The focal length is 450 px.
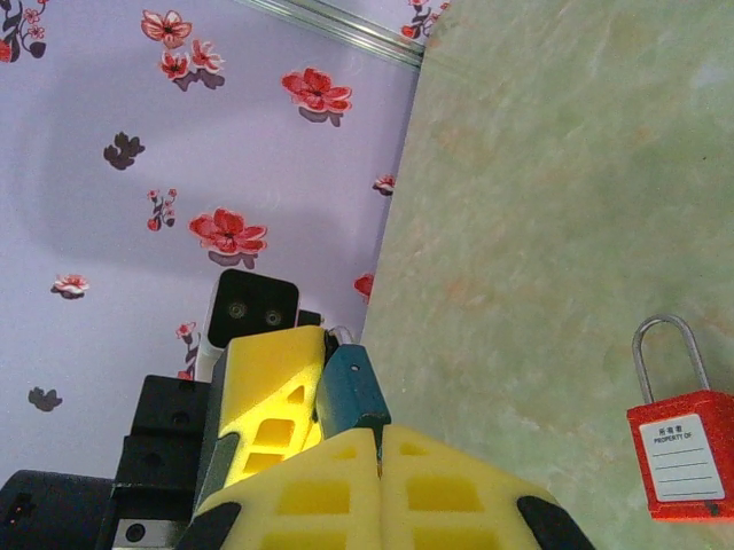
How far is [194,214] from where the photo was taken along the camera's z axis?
0.685m

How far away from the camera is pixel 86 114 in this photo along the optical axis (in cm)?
64.1

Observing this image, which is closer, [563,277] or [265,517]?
[265,517]

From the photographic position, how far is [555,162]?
0.327 metres

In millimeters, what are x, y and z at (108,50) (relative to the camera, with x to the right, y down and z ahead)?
(-384, -330, 648)

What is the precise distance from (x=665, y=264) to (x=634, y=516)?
123mm

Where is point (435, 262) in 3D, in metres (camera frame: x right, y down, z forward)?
(0.070, -0.014, 0.482)

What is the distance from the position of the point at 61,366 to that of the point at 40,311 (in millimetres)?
83

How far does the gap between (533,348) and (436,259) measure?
0.196 m

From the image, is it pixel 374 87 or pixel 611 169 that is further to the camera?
pixel 374 87

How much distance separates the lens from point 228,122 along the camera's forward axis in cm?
69.8

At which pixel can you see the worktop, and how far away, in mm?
(574, 172), 305 mm

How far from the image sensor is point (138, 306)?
0.662 m

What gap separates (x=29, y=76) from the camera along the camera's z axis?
2.037 feet

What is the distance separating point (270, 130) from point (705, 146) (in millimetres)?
621

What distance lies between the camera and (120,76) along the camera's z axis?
0.653 metres

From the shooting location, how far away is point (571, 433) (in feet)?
0.835

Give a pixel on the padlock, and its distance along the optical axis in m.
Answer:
(686, 453), 0.173 m

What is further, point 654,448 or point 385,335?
point 385,335
